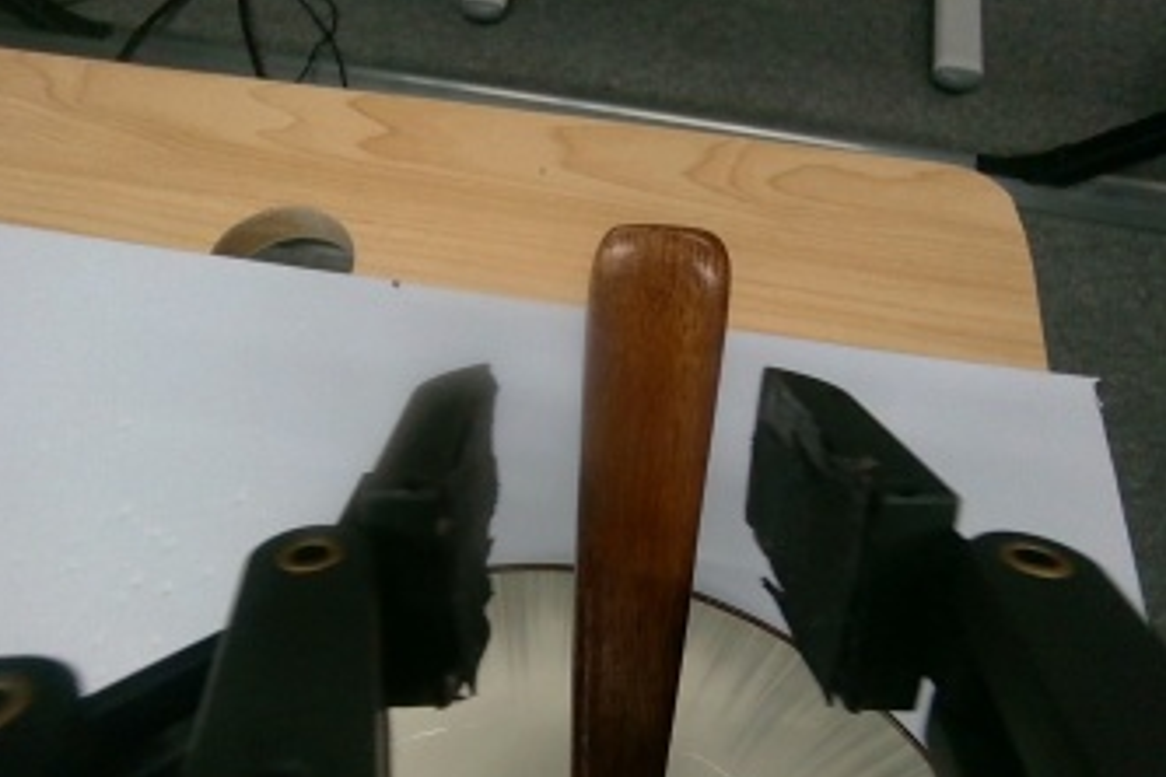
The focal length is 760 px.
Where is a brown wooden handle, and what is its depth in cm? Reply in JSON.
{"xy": [660, 278], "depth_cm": 7.5}
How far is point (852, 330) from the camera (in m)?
0.250
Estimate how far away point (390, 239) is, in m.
0.266
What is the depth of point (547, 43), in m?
1.247
